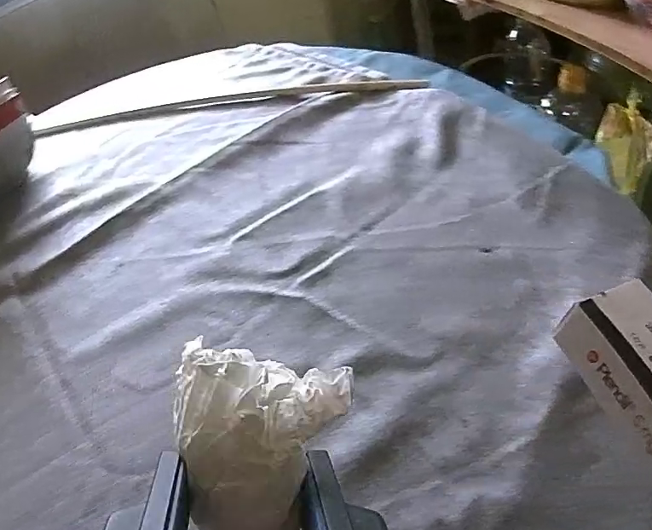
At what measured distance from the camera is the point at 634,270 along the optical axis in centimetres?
27.3

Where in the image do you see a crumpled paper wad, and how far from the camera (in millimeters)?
(252, 430), 106 millimeters

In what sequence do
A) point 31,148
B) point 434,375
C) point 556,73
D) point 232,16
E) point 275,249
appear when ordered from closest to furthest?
point 434,375 < point 275,249 < point 31,148 < point 556,73 < point 232,16

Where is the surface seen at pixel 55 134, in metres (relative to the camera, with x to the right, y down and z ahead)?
(-0.331, -0.175, 0.584)

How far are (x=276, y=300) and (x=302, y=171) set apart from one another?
0.134 meters

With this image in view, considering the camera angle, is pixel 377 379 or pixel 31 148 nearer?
pixel 377 379

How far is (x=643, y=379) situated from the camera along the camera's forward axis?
0.122 m

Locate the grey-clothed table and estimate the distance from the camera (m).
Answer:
[325, 226], 0.354 m

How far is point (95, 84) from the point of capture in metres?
1.386

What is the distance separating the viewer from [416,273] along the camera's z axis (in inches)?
12.23

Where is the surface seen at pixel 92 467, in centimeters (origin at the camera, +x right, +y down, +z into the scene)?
(-12.4, 10.8, 24.5)

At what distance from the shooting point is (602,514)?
18.9 cm

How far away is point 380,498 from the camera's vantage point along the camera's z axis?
0.706 ft

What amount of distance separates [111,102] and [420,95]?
1.292 feet

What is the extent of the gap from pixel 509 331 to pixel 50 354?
28.6cm

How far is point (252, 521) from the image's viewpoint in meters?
0.104

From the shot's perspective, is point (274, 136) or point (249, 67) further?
point (249, 67)

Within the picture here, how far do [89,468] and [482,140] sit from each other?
35.0 centimetres

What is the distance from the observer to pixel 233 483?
0.103 metres
